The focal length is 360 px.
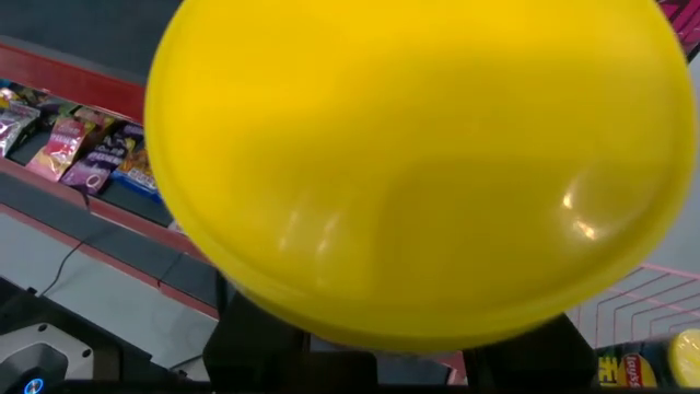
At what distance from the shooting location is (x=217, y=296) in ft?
3.533

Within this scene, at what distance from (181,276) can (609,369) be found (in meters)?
1.093

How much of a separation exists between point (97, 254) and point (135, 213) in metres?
0.621

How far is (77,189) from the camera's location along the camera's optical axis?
80.5 cm

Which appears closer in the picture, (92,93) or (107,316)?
(92,93)

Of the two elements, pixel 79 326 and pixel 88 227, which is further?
pixel 88 227

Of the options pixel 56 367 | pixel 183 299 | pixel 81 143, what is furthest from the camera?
pixel 183 299

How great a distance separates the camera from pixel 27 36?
0.407 metres

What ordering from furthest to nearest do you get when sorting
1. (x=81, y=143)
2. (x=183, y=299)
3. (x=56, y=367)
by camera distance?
(x=183, y=299) > (x=81, y=143) > (x=56, y=367)

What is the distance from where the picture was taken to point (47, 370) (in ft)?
1.165

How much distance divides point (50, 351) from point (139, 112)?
0.836ft

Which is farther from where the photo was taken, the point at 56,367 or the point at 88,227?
the point at 88,227

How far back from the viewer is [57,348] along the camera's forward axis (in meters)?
0.356

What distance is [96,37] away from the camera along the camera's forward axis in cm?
40.0

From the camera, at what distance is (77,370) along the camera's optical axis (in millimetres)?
342

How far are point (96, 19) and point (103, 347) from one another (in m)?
0.374

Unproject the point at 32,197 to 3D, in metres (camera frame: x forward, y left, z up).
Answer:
(1.329, 1.166, -0.002)

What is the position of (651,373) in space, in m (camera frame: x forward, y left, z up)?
(0.305, -0.257, -0.150)

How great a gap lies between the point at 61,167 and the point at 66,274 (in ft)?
2.077

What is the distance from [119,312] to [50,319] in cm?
94.4

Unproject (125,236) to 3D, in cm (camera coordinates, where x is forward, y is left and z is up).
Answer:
(120.8, 74.9, -13.4)

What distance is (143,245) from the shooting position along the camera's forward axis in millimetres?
1184

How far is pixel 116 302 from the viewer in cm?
119.3
